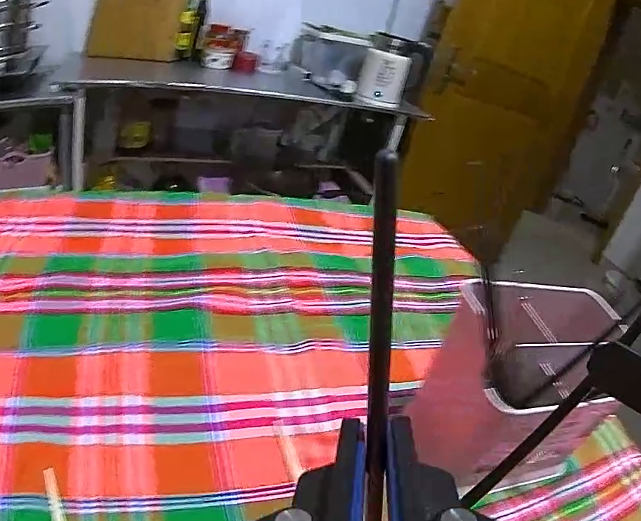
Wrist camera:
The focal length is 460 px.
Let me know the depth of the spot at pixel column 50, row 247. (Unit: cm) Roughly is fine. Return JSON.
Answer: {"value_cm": 45}
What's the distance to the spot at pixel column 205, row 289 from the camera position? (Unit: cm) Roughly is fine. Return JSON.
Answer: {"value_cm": 44}
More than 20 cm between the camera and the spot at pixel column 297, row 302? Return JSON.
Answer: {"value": true}
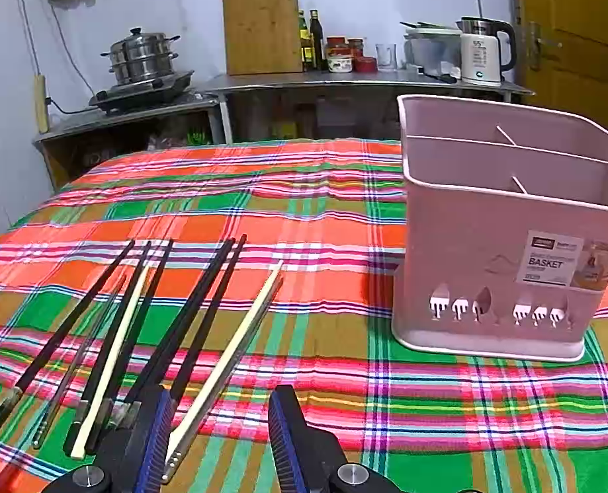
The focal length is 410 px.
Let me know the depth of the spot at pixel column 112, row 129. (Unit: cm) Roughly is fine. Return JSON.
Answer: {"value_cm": 143}
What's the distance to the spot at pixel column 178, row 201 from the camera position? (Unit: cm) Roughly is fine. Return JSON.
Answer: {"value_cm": 45}
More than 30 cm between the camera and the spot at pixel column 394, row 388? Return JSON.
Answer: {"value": false}
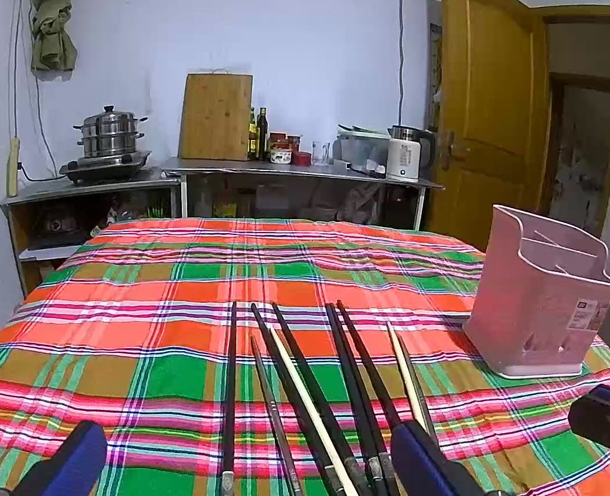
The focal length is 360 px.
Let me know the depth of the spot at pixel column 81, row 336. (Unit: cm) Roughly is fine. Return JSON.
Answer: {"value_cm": 27}
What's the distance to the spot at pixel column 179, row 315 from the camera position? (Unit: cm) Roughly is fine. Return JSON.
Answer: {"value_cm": 32}
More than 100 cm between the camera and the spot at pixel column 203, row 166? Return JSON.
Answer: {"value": true}
